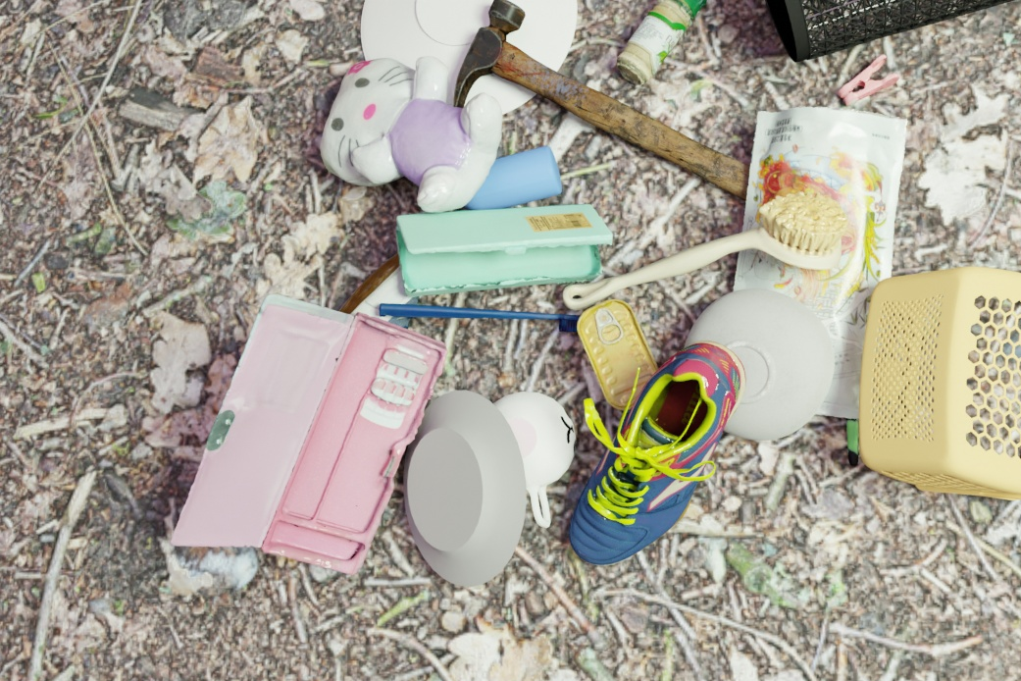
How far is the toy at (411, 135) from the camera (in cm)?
84.8
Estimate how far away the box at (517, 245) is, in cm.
81.0
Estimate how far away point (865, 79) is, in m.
0.845
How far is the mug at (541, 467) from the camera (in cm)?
80.9
